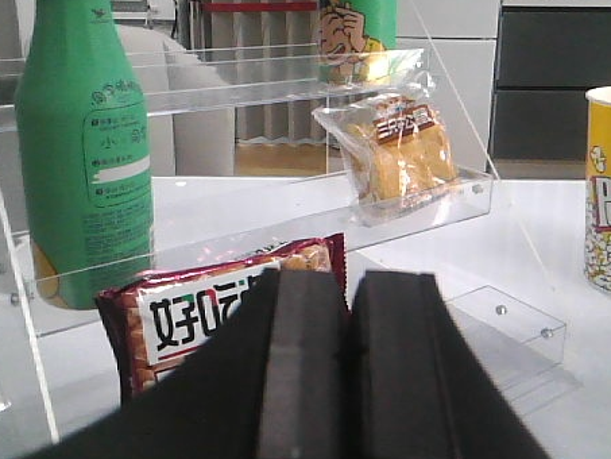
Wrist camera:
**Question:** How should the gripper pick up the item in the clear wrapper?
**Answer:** Grip it gently so that the soft contents aren't crushed, and lift it clear of the shelf edge.

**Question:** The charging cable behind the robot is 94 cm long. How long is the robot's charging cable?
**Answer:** 94 cm

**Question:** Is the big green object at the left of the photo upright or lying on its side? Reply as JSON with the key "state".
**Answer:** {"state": "upright"}

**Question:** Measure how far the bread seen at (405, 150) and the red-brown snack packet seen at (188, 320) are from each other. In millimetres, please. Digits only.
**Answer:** 219

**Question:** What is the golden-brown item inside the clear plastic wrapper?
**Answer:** It looks like a piece of packaged bread.

